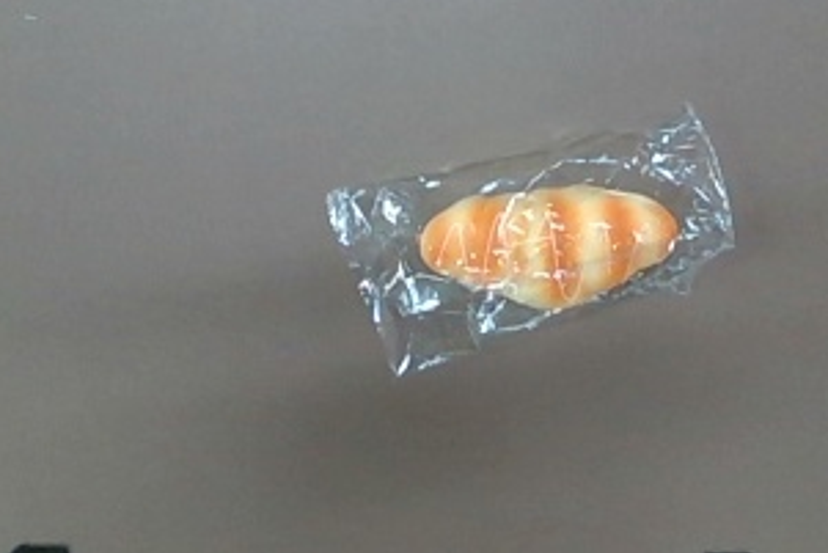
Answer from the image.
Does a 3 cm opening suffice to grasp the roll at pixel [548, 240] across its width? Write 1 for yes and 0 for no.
0

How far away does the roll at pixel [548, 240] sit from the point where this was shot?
around 54.0 cm

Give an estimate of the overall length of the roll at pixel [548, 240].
around 13.1 cm

